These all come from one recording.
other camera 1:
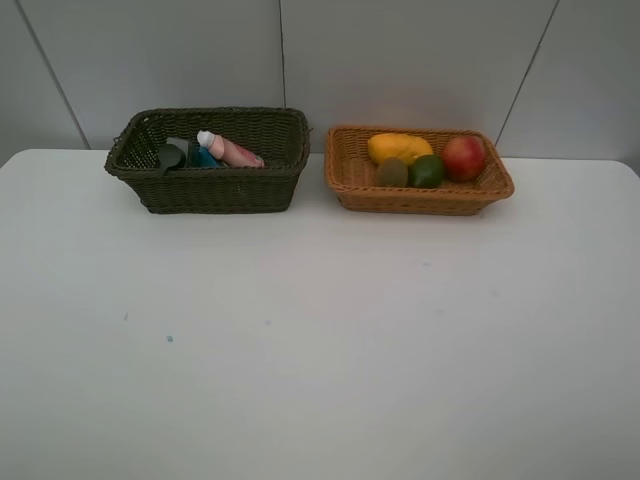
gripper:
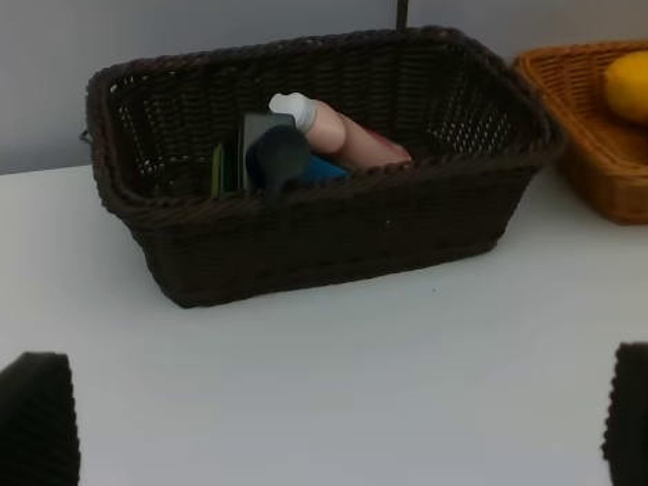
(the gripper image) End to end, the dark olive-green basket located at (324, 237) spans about 30.1 centimeters.
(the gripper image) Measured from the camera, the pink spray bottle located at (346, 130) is 60.4 centimeters away.
